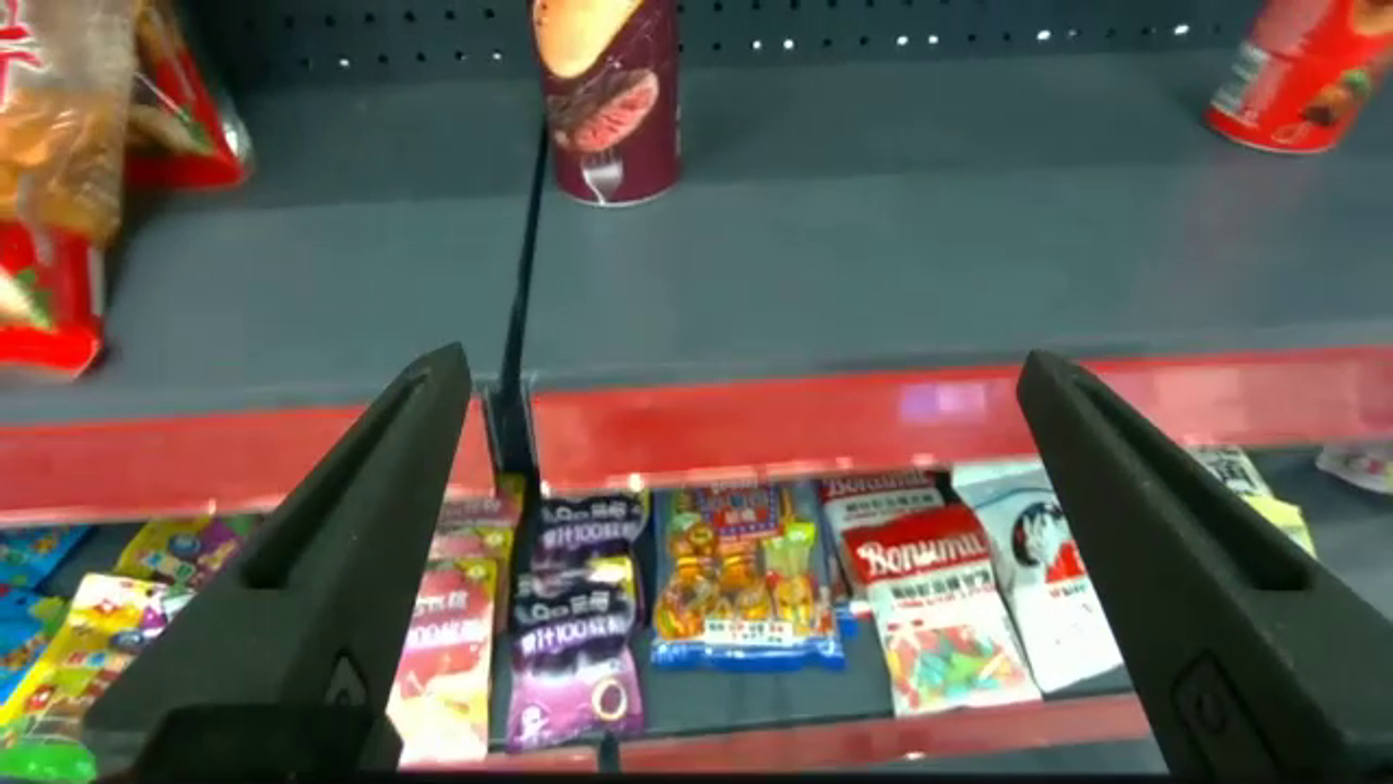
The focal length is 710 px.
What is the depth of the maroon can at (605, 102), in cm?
33.3
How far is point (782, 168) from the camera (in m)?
0.38
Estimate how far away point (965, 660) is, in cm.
59.5
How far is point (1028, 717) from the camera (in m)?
0.59
